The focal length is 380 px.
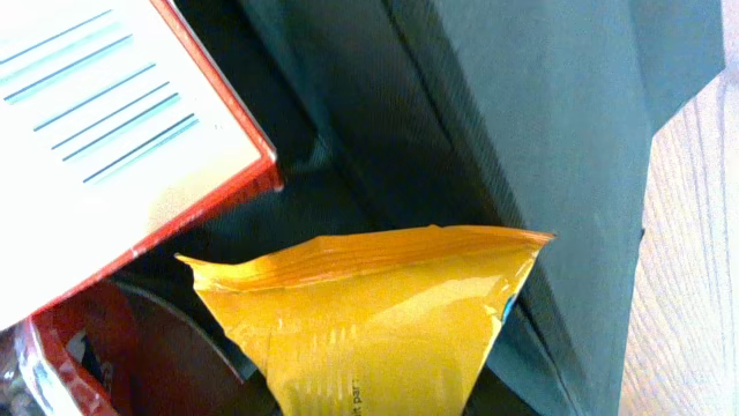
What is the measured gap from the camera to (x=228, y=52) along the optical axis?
12.0 cm

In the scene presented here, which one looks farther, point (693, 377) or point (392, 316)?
point (693, 377)

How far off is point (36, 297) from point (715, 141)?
0.348m

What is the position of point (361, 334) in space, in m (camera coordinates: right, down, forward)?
(-0.002, 0.023, 0.069)

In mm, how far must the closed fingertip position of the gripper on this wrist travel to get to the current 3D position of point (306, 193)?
63

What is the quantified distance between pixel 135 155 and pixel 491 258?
0.235 ft

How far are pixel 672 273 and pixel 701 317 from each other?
0.084 metres

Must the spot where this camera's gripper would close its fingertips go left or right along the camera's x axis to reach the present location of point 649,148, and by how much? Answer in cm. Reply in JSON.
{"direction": "right", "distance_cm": 16.1}

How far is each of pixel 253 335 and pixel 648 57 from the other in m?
0.235

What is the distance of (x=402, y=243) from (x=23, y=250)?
69 millimetres

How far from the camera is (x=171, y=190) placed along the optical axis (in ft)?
0.238

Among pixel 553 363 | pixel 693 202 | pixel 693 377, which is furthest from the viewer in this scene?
pixel 693 377

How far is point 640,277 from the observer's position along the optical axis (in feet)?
0.830

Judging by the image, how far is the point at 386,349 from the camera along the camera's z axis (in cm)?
6.8

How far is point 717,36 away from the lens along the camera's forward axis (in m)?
0.219

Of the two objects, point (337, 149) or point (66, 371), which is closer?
point (66, 371)

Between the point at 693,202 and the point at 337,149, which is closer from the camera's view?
the point at 337,149

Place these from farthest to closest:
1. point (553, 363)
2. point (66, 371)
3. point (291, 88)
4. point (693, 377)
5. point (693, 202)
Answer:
point (693, 377) → point (693, 202) → point (291, 88) → point (553, 363) → point (66, 371)

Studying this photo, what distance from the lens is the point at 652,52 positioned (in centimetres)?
19.8

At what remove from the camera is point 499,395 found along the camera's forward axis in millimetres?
59

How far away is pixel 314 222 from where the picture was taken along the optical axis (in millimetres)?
141

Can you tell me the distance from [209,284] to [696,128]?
29.5 cm

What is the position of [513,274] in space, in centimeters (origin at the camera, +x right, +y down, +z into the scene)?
(2.8, 1.3, 7.5)

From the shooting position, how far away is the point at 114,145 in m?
0.067

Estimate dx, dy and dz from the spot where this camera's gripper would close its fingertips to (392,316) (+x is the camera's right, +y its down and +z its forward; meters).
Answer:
(0.005, -0.014, -0.025)

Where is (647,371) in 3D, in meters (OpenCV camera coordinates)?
(0.218, 0.129, 0.294)

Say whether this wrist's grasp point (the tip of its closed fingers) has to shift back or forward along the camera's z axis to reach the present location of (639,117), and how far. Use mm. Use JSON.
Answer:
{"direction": "forward", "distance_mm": 100}
